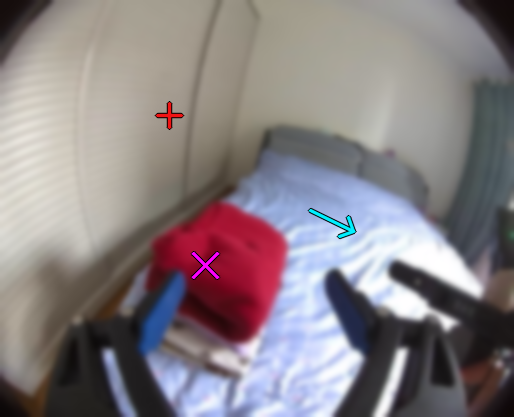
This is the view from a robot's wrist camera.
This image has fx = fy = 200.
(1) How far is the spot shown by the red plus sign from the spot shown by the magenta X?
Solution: Looks like 116.3cm.
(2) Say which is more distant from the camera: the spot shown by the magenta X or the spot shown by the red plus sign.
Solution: Looks like the spot shown by the red plus sign.
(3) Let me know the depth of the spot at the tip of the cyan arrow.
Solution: About 82.3cm from the camera.
